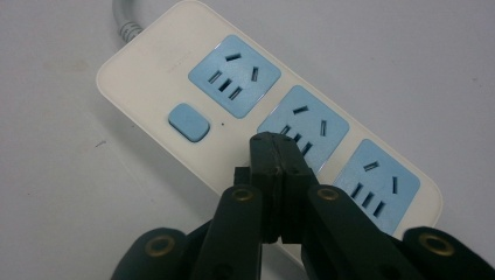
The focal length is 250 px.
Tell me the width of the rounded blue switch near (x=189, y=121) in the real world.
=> 1.2 centimetres
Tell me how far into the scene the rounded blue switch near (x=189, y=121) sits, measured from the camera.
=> 11.4 centimetres
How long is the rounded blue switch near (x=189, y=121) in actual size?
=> 1.9 centimetres
